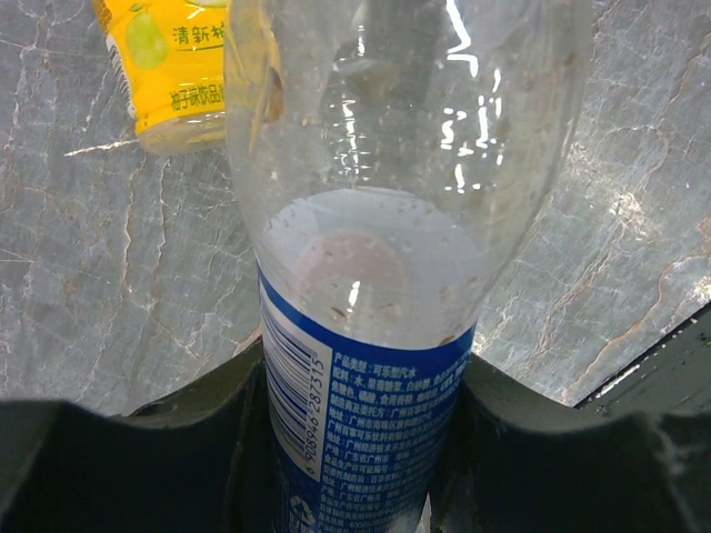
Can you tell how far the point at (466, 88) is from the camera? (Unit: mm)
The camera is 225 millimetres from the point at (466, 88).

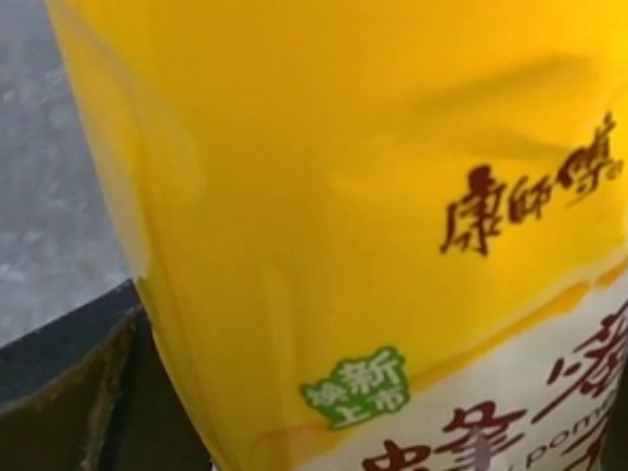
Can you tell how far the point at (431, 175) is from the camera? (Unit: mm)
The camera is 66 millimetres from the point at (431, 175).

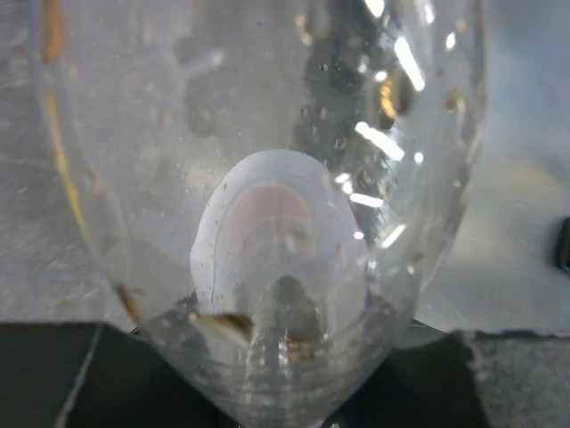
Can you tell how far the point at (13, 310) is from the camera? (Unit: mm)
The camera is 271 millimetres from the point at (13, 310).

